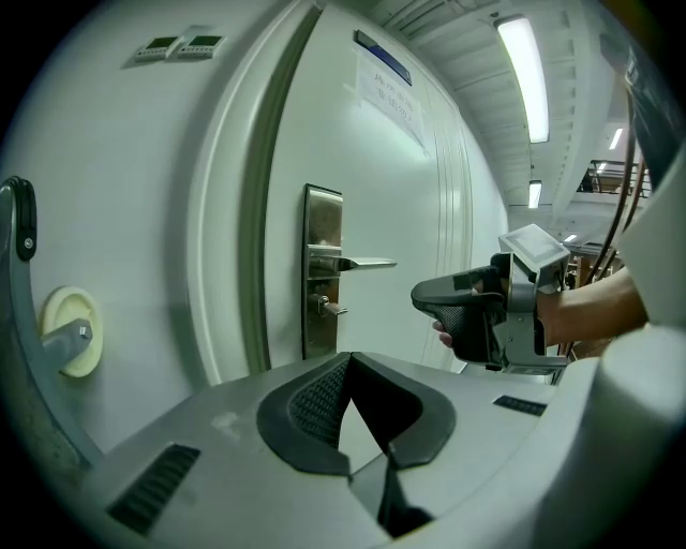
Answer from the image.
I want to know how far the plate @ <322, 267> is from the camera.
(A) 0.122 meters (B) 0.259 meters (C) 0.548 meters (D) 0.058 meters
B
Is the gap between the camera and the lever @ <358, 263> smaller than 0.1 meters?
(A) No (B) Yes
A
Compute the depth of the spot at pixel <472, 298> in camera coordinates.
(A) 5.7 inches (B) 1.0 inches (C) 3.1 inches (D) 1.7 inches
A
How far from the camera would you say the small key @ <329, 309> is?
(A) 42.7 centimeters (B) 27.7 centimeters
B
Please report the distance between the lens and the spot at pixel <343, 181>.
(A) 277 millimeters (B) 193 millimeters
A
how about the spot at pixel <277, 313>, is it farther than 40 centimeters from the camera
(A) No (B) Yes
A
